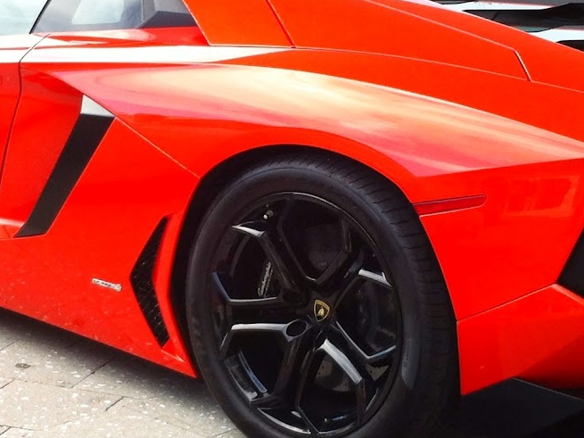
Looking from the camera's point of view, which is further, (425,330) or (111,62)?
(111,62)

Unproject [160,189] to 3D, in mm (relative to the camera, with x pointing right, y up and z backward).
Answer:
(-291, 65, -3116)

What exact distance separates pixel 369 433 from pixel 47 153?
1070 mm

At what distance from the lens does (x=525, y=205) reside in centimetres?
260

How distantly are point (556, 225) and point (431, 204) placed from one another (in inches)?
9.4

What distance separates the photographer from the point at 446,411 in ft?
9.19

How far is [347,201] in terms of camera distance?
278cm

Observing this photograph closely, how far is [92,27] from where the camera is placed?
11.3ft

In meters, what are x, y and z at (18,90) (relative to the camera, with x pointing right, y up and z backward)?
(-0.66, 0.31, -3.41)

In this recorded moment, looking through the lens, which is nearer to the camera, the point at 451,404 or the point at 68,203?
the point at 451,404

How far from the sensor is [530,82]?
8.99 feet

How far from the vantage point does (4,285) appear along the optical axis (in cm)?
361

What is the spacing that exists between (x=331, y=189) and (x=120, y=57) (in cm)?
74

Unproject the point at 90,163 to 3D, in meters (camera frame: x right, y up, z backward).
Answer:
(-0.46, 0.13, -3.25)

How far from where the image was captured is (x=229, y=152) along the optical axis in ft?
9.76

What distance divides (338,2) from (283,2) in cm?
14

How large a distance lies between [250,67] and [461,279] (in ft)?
2.34

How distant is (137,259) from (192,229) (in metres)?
0.17

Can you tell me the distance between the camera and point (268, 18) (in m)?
3.15

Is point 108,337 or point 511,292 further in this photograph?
point 108,337

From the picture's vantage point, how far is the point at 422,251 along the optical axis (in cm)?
270
